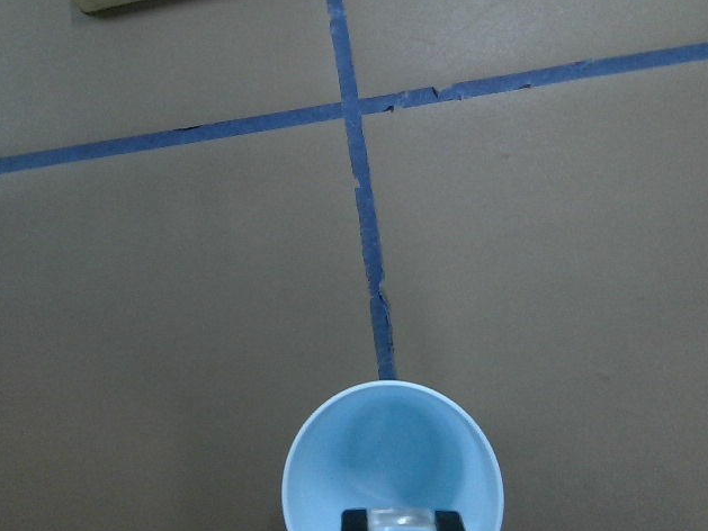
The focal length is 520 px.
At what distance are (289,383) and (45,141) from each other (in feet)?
0.67

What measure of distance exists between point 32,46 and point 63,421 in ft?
0.74

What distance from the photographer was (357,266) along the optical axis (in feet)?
0.92

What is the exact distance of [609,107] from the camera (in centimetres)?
28.3

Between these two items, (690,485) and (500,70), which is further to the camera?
(500,70)

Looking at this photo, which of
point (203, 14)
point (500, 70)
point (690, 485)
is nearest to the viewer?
point (690, 485)

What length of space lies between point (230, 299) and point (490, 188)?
0.15 metres

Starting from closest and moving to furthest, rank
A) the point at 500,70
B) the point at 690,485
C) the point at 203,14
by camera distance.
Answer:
the point at 690,485, the point at 500,70, the point at 203,14

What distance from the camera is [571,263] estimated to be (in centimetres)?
27.2

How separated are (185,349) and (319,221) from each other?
0.10 metres

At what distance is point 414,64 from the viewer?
0.30 metres

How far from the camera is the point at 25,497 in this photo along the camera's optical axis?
10.92 inches

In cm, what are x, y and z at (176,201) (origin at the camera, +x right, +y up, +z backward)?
(-10.1, 3.6, -29.6)

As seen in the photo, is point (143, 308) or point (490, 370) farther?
point (143, 308)

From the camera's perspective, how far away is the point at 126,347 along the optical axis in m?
0.29

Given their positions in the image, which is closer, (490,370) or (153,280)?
(490,370)

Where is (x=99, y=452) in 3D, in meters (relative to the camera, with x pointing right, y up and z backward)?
(-0.135, -0.100, -0.278)

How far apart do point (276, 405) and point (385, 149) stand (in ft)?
0.50

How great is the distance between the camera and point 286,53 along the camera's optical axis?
0.30 m

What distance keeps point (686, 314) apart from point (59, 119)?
0.36 m

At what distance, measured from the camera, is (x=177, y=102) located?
1.002ft

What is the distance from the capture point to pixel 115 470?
0.28m

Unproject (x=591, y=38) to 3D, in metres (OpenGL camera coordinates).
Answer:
(0.133, 0.127, -0.290)
